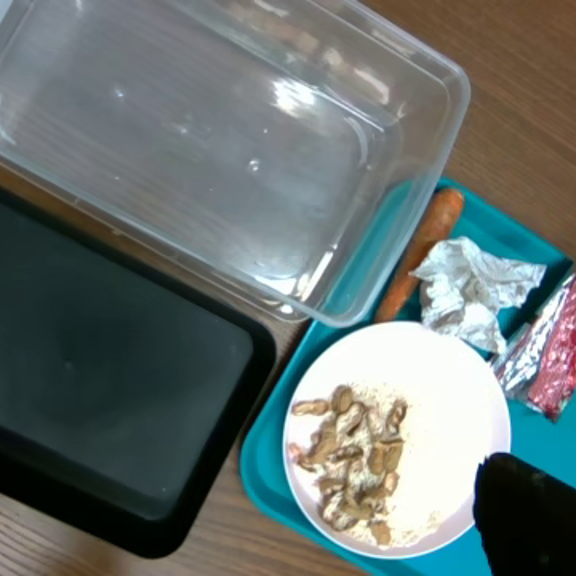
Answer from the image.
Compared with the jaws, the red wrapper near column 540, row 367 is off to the right.
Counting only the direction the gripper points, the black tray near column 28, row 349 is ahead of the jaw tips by 26 cm.
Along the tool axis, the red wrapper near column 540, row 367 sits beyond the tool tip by 27 cm.
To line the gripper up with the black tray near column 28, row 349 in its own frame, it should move 15 cm left and 14 cm down.
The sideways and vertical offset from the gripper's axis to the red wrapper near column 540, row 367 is 24 cm right and 16 cm down.
